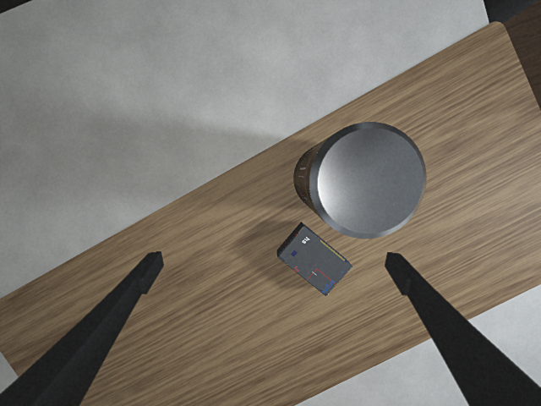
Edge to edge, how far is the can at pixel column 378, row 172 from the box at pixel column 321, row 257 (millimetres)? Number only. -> 18
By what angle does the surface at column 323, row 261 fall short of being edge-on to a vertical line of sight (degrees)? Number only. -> 90
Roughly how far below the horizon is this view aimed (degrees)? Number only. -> 84
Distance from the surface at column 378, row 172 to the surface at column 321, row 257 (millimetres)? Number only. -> 127
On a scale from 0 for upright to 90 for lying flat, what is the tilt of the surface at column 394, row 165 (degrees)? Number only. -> 90
